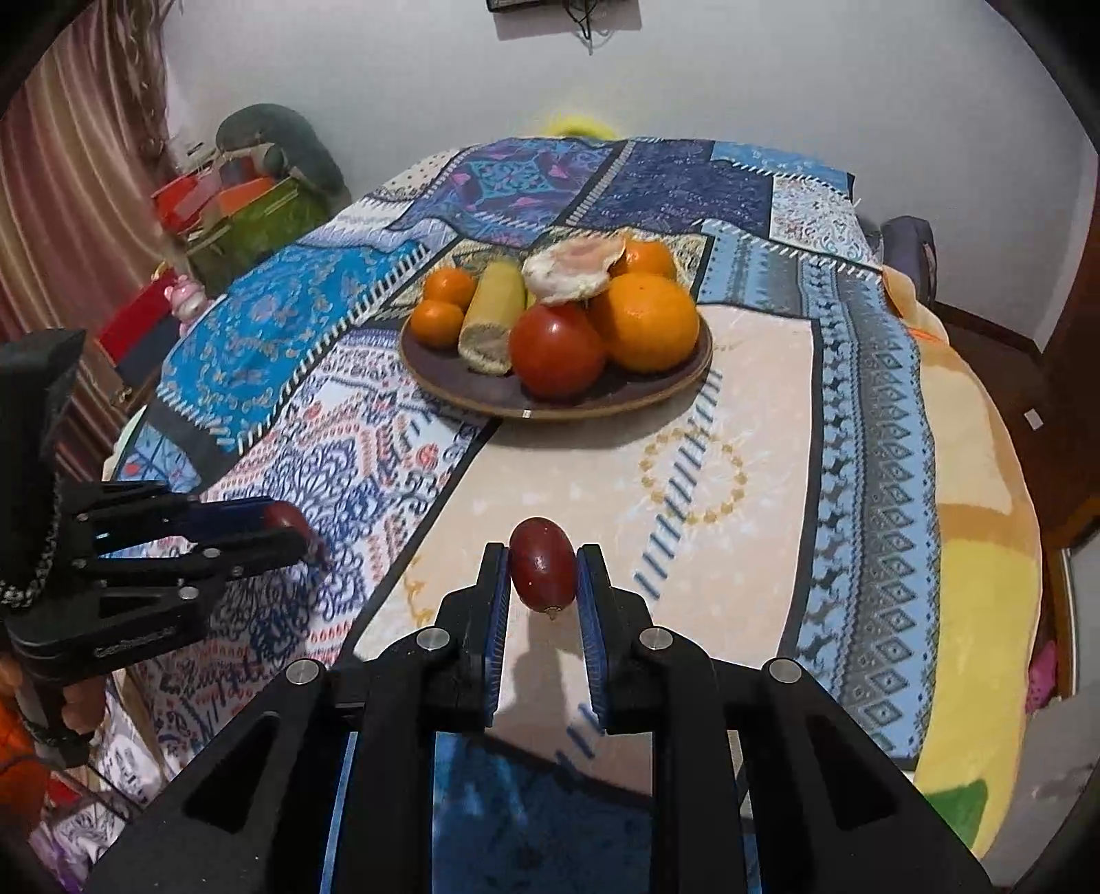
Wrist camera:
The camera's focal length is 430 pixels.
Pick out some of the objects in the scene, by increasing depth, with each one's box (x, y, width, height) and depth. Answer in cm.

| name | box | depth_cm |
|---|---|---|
| red tomato | [509, 303, 97, 97] | 19.3 |
| orange fruit | [589, 273, 111, 100] | 20.5 |
| brown plate | [399, 316, 314, 105] | 23.0 |
| orange fruit | [408, 300, 57, 49] | 23.9 |
| orange fruit | [609, 237, 68, 44] | 24.3 |
| orange fruit | [423, 268, 54, 45] | 25.8 |
| green box | [187, 178, 142, 120] | 115.5 |

